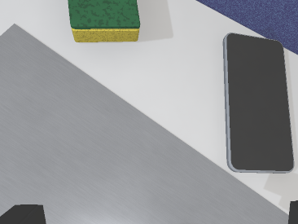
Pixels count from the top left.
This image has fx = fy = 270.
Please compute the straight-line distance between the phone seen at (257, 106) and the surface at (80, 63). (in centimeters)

Close to 18.7 centimetres.

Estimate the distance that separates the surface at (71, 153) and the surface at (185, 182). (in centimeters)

About 10.8 centimetres, straight-line.

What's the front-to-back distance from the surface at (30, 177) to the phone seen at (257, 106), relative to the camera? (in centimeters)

3.9 centimetres behind.

